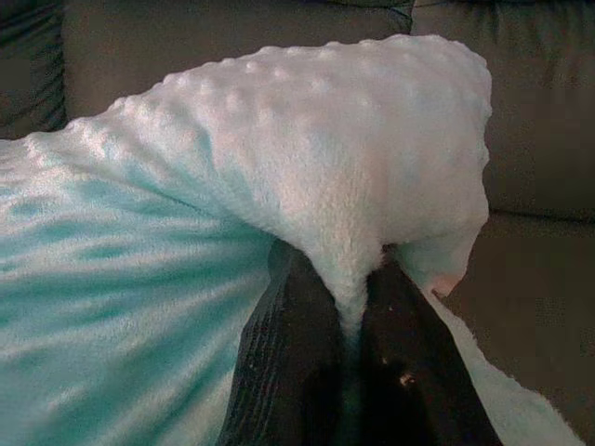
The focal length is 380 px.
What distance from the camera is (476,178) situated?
0.370 feet

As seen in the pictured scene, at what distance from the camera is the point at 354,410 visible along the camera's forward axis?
68 millimetres

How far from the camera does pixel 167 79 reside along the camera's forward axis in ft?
0.477

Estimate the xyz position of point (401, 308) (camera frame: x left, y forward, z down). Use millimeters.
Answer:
(-18, 66, 16)

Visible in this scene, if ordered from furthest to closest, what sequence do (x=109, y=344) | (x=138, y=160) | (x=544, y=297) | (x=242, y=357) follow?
(x=544, y=297)
(x=138, y=160)
(x=109, y=344)
(x=242, y=357)

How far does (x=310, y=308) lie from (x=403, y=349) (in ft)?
0.055

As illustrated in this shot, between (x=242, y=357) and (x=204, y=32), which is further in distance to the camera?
(x=204, y=32)

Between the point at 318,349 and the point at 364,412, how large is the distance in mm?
18

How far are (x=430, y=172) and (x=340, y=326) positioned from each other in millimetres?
50

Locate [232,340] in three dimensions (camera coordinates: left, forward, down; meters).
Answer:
(0.015, 0.089, 0.029)

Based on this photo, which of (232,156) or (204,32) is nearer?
(232,156)

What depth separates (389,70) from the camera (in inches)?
4.88

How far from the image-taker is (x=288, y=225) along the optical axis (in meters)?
0.077

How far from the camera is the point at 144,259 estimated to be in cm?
9.6

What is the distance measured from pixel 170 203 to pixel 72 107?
0.618 meters

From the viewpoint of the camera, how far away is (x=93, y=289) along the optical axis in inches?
3.66

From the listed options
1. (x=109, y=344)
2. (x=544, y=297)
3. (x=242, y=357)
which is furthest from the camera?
(x=544, y=297)

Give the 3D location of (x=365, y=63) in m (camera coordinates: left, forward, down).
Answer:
(-0.024, 0.129, -0.054)

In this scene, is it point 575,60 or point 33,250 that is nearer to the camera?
point 33,250

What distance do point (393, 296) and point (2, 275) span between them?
93mm

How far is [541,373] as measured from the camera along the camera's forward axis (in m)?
0.358

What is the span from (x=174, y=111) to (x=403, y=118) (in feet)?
0.228

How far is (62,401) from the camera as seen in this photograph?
0.075 metres
